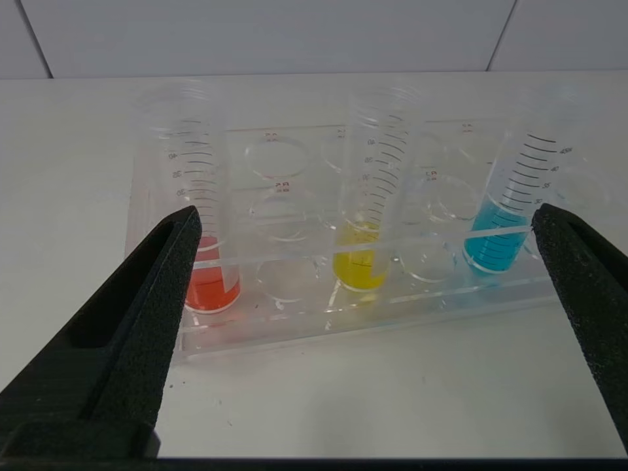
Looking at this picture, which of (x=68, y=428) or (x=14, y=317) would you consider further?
(x=14, y=317)

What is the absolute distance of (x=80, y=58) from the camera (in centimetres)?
34.7

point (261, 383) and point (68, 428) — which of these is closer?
point (68, 428)

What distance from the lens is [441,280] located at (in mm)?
262

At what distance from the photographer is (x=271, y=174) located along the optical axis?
31.0cm

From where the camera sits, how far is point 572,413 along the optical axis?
0.714 ft

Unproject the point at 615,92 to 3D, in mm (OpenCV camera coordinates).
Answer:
(326, -154, 436)

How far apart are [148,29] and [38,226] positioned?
0.180 m

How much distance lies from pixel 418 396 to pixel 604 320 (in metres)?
0.148

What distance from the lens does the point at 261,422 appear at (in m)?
0.203

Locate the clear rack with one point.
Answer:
[285,308]

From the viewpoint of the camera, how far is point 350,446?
199 millimetres

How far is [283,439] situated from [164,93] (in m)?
0.285

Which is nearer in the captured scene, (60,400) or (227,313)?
(60,400)

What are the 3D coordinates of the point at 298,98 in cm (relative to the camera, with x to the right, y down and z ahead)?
(-1.3, -12.1, 37.3)

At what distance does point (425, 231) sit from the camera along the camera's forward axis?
0.281 metres

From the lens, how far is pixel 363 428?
205mm

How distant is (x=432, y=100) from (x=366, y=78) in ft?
0.220
